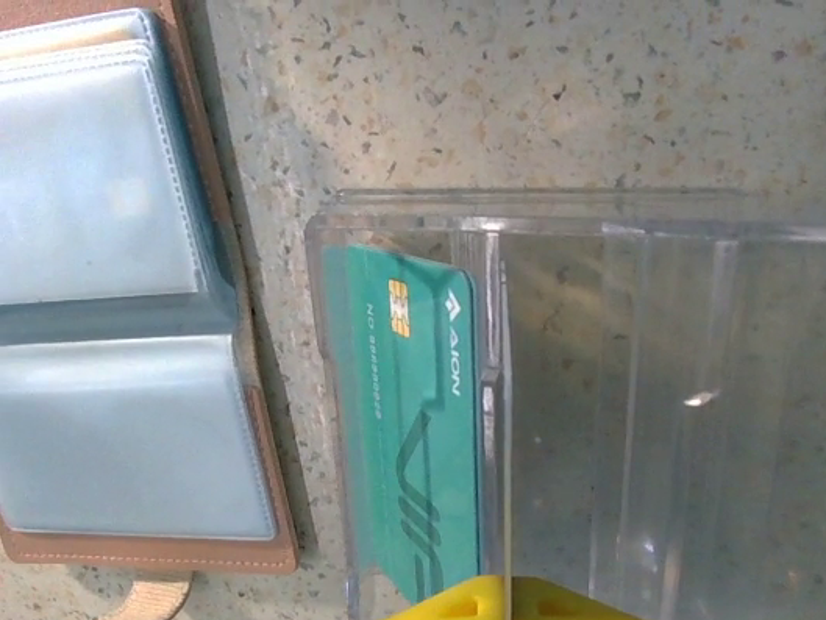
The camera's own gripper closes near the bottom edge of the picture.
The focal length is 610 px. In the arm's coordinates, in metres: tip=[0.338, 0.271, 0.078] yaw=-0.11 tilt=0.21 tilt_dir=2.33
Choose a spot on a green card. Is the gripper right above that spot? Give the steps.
Green card: pixel (413, 422)
Going straight down, the gripper lands at: (550, 434)
Gap right in the image ≈ -0.026 m
Gap up in the image ≈ 0.014 m
Image right, in the arm's axes = (cos(yaw), sin(yaw)) = (cos(-0.11), sin(-0.11)) = (0.994, -0.110)
Image up, in the arm's axes = (-sin(yaw), cos(yaw)) = (0.110, 0.994)
Move = gap right × image right + gap up × image up = -0.026 × (0.994, -0.110) + 0.014 × (0.110, 0.994) = (-0.024, 0.017) m
Goal = tip + move = (0.338, 0.271) + (-0.024, 0.017) = (0.314, 0.288) m
Distance to move = √((-0.024)² + 0.017²) = 0.029 m
Lined up (within 0.02 m)? 0.029 ≥ 0.02, so no
